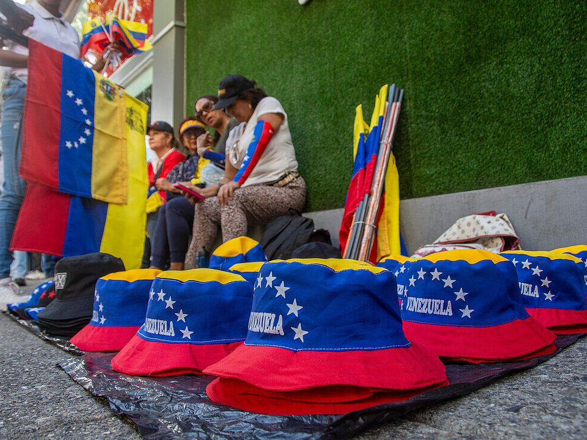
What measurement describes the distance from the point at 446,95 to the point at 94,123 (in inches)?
76.3

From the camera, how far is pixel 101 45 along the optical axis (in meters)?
3.44

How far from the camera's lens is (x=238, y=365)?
660 millimetres

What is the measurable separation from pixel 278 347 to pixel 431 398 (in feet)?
0.79

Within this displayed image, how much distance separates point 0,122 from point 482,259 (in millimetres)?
2385

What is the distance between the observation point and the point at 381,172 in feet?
7.28

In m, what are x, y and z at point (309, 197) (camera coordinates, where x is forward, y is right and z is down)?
(2.92, 0.11, -0.15)

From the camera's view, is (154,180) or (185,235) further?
(154,180)

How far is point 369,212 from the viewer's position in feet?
7.12

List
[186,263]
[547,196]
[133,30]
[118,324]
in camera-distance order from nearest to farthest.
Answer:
[118,324] < [547,196] < [186,263] < [133,30]

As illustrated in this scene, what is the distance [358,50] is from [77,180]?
1.81 metres

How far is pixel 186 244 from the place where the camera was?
2722 mm

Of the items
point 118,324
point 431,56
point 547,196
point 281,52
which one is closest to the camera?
point 118,324

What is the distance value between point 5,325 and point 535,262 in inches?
75.4

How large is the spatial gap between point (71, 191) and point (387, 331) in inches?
81.5

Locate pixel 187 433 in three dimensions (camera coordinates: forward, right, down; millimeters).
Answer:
(580, -144, 288)

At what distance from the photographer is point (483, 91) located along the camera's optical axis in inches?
79.5

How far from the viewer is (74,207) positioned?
229 cm

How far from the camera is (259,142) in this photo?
2.44 meters

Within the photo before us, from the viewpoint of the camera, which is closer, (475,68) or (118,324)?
(118,324)

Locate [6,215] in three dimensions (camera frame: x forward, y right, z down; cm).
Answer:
(223, -149, -3)

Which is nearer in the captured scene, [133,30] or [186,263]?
[186,263]

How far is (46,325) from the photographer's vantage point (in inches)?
57.2
